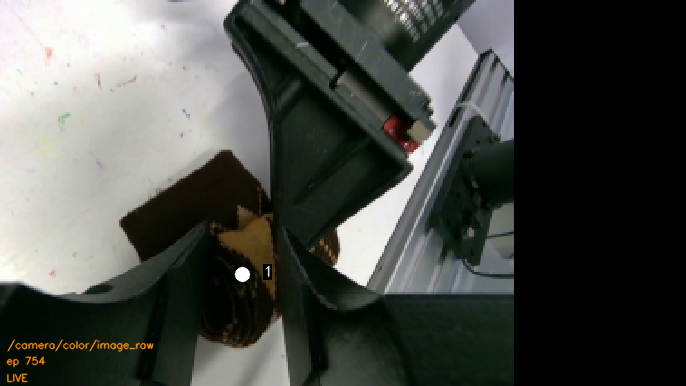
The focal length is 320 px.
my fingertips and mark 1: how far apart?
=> 1.9 centimetres
